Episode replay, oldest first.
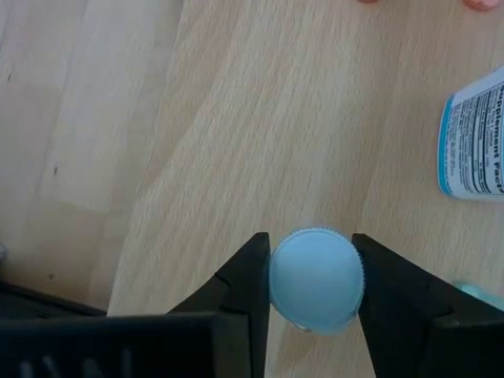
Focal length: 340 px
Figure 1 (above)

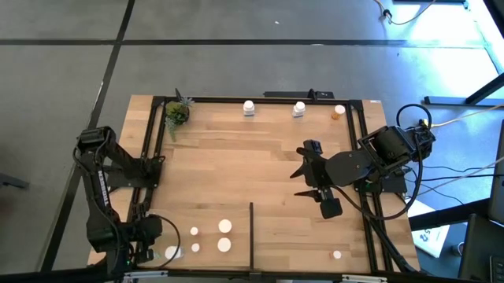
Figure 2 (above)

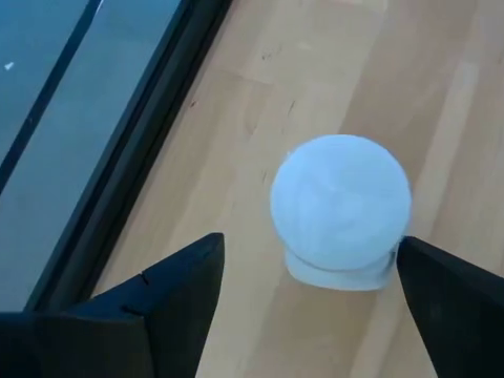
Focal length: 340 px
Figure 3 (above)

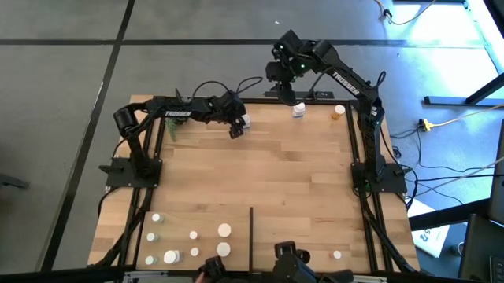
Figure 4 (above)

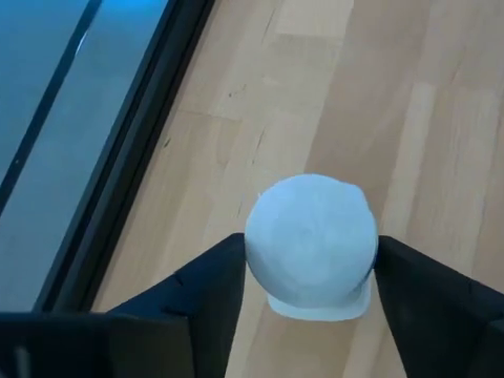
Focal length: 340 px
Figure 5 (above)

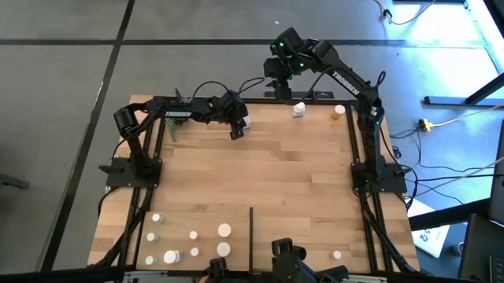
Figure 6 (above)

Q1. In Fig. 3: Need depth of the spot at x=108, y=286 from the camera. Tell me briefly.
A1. That's 20.3 cm.

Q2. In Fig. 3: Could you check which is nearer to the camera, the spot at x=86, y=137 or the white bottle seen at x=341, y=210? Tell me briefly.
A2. The white bottle seen at x=341, y=210, by the look of it.

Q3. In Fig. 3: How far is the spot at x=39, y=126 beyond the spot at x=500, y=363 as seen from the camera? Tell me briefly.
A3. Just about 133.3 cm.

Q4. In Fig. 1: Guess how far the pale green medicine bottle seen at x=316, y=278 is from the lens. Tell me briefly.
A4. Its depth is about 8.8 cm.

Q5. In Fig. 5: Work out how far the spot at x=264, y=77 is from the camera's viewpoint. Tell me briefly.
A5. Somewhere near 22.0 cm.

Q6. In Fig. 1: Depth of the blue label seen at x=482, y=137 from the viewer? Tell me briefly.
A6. It's 11.4 cm away.

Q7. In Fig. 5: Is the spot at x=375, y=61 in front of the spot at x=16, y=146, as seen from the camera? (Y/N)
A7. Y

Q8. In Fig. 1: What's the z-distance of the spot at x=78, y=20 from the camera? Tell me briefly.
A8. Depth: 22.2 cm.

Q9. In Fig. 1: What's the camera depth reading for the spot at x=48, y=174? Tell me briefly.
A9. Roughly 22.3 cm.

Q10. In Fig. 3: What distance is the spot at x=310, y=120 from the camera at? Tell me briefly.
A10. That's 19.3 cm.

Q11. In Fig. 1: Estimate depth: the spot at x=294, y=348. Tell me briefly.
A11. It's roughly 16.0 cm from the lens.

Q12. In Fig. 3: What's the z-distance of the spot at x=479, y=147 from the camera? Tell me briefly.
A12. Looks like 16.2 cm.

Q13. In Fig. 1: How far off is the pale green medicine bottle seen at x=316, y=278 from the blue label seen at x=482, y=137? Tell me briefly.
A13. 8.2 cm or so.

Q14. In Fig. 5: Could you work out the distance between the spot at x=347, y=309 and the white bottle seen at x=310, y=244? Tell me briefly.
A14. Looks like 3.7 cm.

